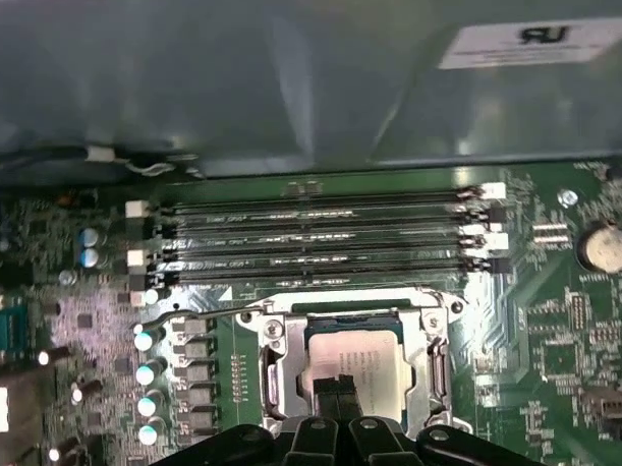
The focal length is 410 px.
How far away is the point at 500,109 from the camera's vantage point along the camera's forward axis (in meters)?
0.110

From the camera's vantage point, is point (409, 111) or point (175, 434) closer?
point (409, 111)

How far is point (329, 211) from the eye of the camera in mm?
181

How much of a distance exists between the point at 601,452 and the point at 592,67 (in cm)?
17.6

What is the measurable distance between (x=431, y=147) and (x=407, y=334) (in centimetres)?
7.9

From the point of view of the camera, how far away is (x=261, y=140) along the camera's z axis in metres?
0.138

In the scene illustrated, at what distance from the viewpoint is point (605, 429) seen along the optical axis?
0.177 m

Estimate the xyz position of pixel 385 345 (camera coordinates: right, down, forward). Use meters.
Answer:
(0.032, 0.048, 0.172)

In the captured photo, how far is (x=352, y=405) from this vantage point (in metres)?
0.130

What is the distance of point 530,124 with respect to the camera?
128 millimetres

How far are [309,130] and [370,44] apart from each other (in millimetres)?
56

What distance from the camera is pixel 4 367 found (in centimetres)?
17.5

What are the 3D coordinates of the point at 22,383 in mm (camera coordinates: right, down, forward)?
(-119, 62, 164)

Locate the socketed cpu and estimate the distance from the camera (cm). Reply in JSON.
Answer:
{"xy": [380, 364], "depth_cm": 17.2}

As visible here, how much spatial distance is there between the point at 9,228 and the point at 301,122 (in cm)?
15.3

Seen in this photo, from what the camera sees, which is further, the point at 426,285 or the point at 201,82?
the point at 426,285

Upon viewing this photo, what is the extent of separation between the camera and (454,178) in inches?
7.06
